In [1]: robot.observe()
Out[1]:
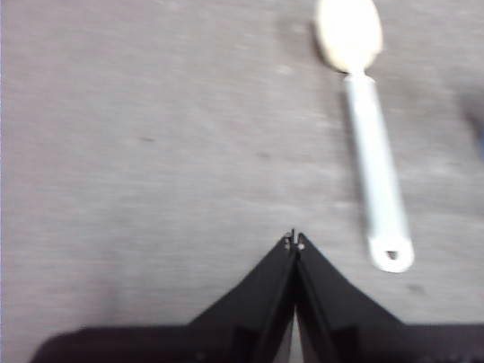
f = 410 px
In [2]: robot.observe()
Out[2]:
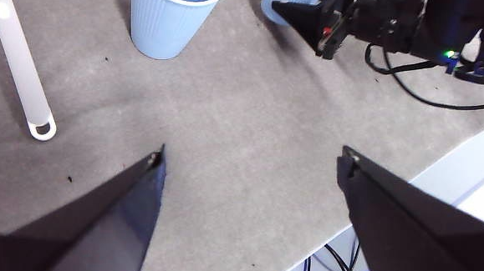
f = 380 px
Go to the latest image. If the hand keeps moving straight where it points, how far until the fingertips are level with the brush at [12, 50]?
~0.198 m.
